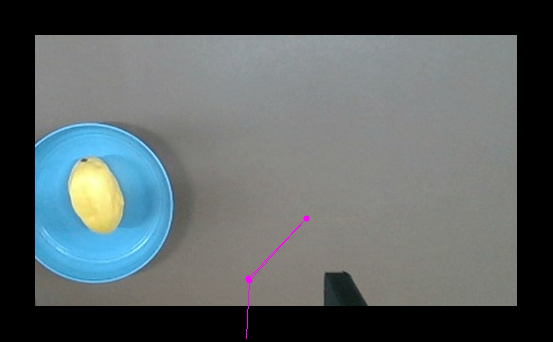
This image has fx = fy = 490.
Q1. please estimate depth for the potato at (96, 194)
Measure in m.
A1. 0.55 metres

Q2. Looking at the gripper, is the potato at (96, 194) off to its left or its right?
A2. Left

